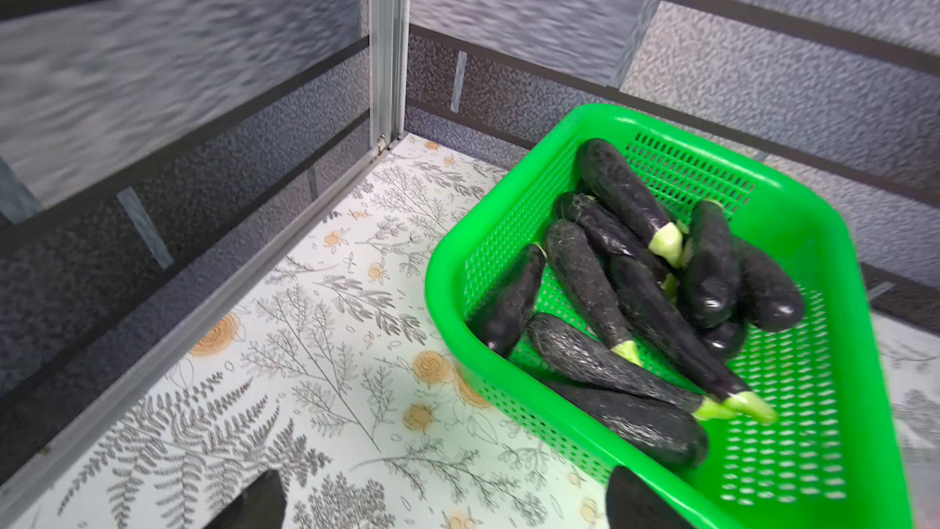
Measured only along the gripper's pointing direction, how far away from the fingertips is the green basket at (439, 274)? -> 0.130 metres.
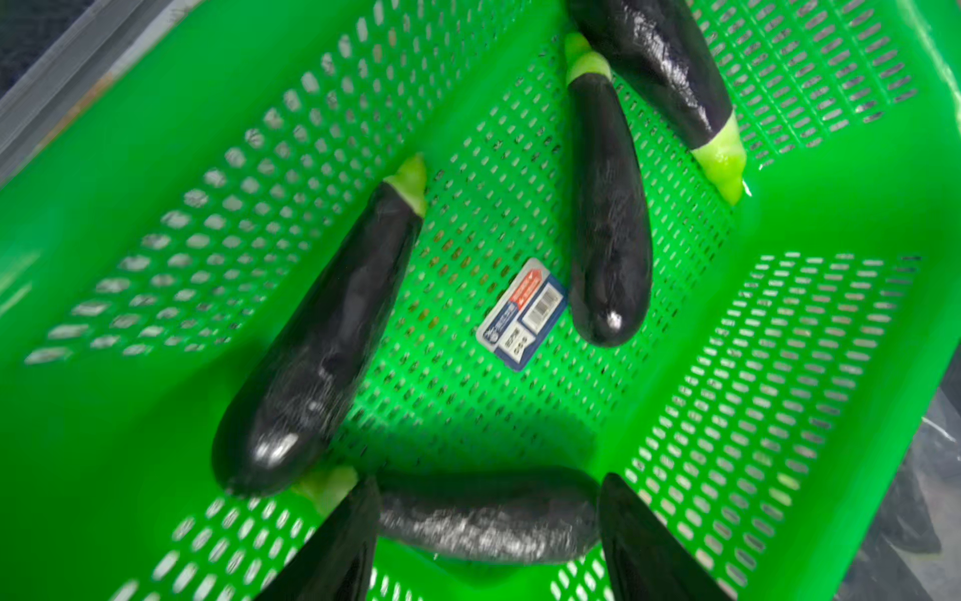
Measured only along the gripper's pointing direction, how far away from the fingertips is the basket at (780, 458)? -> 0.044 metres.
